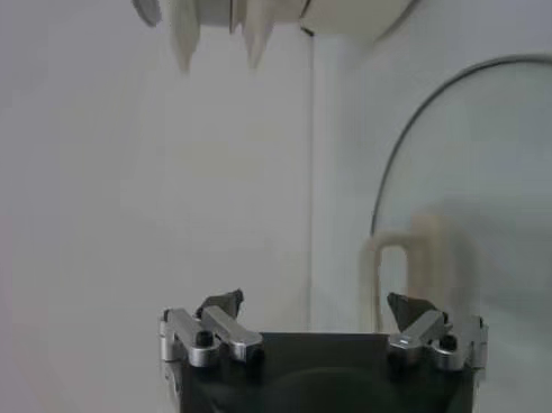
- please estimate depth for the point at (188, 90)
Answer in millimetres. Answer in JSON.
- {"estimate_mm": 608}
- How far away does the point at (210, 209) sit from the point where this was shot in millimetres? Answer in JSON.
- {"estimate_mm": 608}
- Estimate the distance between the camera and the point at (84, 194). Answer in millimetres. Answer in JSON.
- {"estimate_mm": 591}
